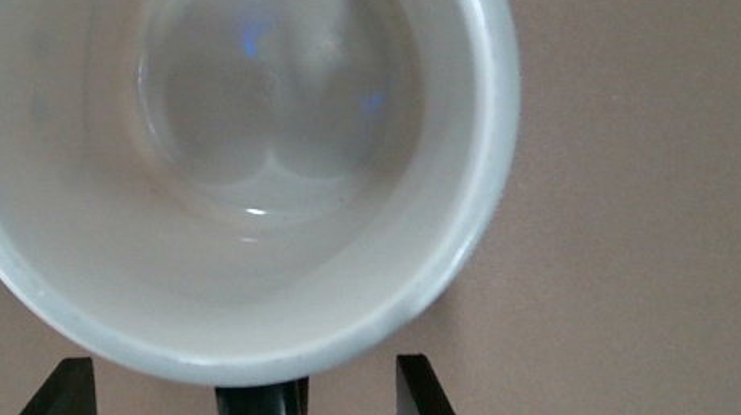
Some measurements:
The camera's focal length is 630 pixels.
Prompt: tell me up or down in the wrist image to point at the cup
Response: up

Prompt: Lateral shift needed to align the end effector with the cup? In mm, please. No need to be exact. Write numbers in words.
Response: seven millimetres left

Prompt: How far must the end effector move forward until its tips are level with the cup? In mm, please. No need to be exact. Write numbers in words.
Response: twenty-eight millimetres

